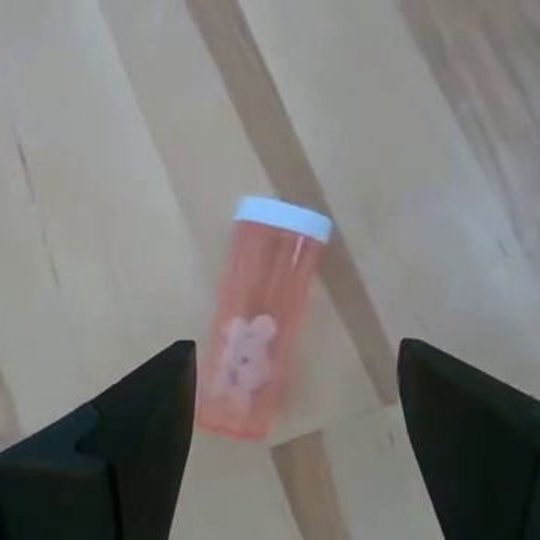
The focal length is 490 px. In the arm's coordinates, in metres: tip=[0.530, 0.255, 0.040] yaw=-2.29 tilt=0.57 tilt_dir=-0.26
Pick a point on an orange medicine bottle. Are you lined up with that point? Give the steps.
Orange medicine bottle: at (261, 326)
Spot straight below the gripper: (319, 353)
Gap right in the picture ≈ -0.016 m
Gap up in the picture ≈ 0.008 m
Picture right, in the arm's axes = (cos(yaw), sin(yaw)) = (cos(-2.29), sin(-2.29)) = (-0.659, -0.752)
Picture up, in the arm's axes = (-sin(yaw), cos(yaw)) = (0.752, -0.659)
Move = gap right * picture right + gap up * picture up = -0.016 * (-0.659, -0.752) + 0.008 * (0.752, -0.659) = (0.017, 0.007) m
Goal = tip + move = (0.530, 0.255) + (0.017, 0.007) = (0.547, 0.262) m
Length of the move = sqrt(0.017^2 + 0.007^2) = 0.018 m
Lined up (within 0.02 m)? 0.018 < 0.02, so yes
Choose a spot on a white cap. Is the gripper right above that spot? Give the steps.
White cap: at (284, 221)
Spot straight below the gripper: (319, 353)
Gap right in the picture ≈ -0.008 m
Gap up in the picture ≈ 0.038 m
Picture right, in the arm's axes = (cos(yaw), sin(yaw)) = (cos(-2.29), sin(-2.29)) = (-0.659, -0.752)
Picture up, in the arm's axes = (-sin(yaw), cos(yaw)) = (0.752, -0.659)
Move = gap right * picture right + gap up * picture up = -0.008 * (-0.659, -0.752) + 0.038 * (0.752, -0.659) = (0.034, -0.019) m
Goal = tip + move = (0.530, 0.255) + (0.034, -0.019) = (0.564, 0.236) m
Length of the move = sqrt(0.034^2 + (-0.019)^2) = 0.039 m
Lined up (within 0.02 m)? 0.039 >= 0.02, so no
